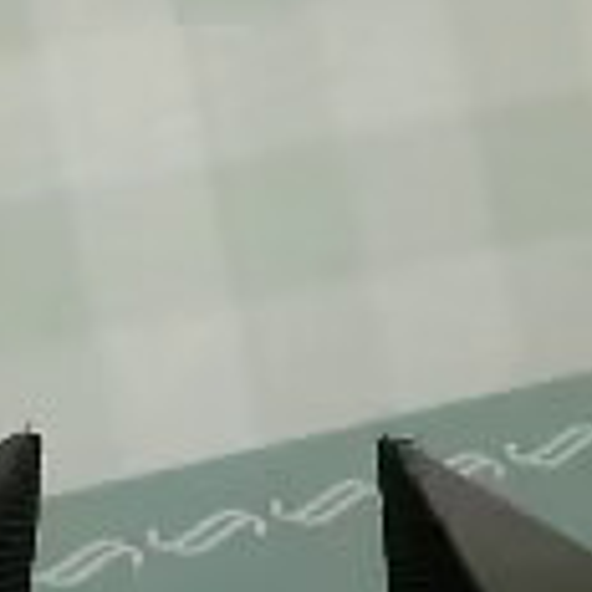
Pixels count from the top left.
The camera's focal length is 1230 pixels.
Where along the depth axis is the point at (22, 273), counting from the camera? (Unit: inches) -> 13.2 in
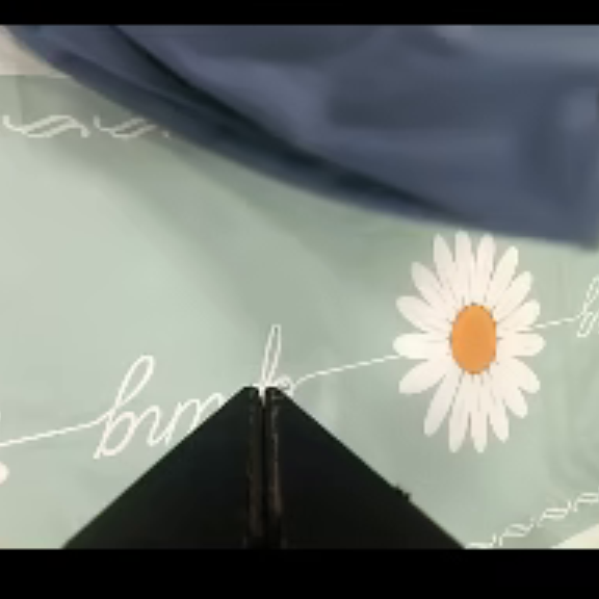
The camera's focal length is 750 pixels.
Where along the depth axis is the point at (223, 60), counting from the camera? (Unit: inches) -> 12.9 in
